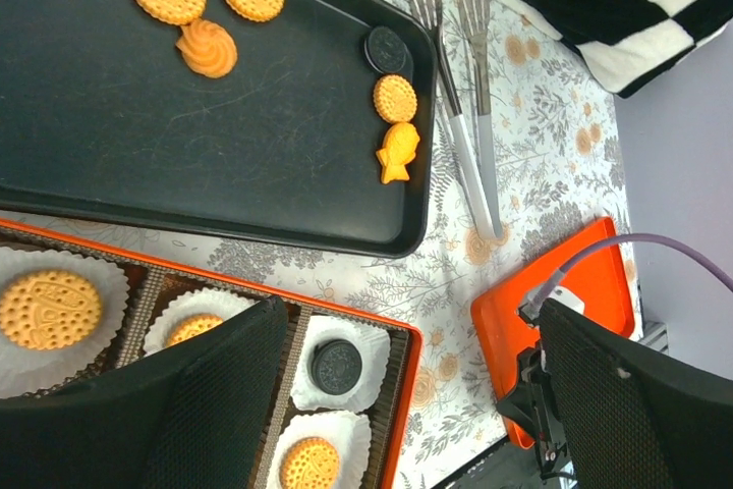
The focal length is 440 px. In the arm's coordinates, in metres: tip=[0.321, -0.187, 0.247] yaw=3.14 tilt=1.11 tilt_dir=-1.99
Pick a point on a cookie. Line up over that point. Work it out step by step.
Cookie: at (48, 306)
Going straight down, the gripper lands at: (231, 294)
Gap right in the image ≈ -0.102 m
Gap up in the image ≈ -0.006 m
Image right, in the arm's axes = (cos(yaw), sin(yaw)) = (cos(3.14), sin(3.14)) = (-1.000, 0.002)
Image up, in the arm's axes = (-sin(yaw), cos(yaw)) = (-0.002, -1.000)
Move = gap right * image right + gap up * image up = -0.102 * (-1.000, 0.002) + (-0.006) * (-0.002, -1.000) = (0.102, 0.006) m
New position = tip + move = (0.321, -0.187) + (0.102, 0.006) = (0.423, -0.181) m
Distance to move = sqrt(0.102^2 + 0.006^2) = 0.102 m
Lined up before moving (within 0.02 m)? 0.102 >= 0.02, so no
